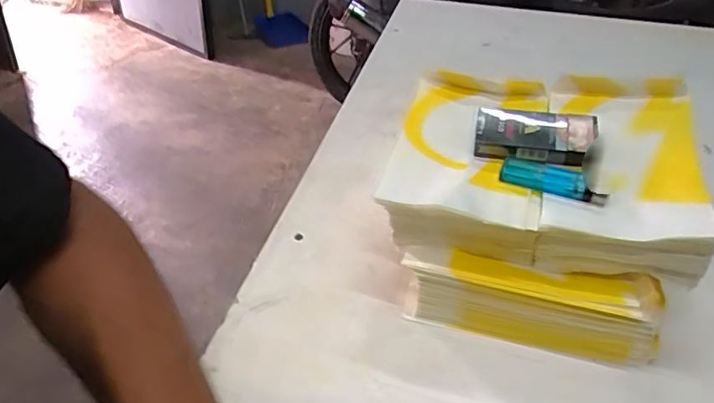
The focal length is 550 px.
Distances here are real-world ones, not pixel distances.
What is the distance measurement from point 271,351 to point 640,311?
272 mm

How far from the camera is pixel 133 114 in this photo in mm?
2310

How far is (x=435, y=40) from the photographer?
1.063m

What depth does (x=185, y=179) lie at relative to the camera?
182.0 centimetres

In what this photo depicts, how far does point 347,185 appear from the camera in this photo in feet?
1.996

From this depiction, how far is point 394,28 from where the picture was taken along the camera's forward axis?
3.578 ft

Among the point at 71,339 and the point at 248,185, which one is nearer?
the point at 71,339

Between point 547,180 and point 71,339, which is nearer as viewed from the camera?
point 71,339

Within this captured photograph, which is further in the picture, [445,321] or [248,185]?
[248,185]

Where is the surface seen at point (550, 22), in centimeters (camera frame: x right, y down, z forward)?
(43.5, -40.2, 123.6)

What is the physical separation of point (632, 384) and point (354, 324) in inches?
8.33

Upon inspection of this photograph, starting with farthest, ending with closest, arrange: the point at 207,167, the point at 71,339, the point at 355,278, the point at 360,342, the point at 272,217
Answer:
the point at 207,167 > the point at 272,217 > the point at 355,278 > the point at 360,342 > the point at 71,339

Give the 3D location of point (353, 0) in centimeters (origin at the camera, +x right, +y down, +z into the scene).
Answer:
(-1.2, -73.2, 200.5)

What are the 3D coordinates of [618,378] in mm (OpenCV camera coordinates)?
(196, 132, 412)

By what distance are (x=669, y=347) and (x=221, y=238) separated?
1293 mm

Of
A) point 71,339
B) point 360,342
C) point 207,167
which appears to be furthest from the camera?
point 207,167

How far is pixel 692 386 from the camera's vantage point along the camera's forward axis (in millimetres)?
411

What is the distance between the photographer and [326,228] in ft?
1.758

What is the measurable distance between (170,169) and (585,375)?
170.5 cm

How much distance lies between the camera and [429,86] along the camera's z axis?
53.4cm

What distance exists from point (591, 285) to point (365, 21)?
5.568ft

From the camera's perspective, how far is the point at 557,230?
0.399m

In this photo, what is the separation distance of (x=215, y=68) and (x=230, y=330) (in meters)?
2.524
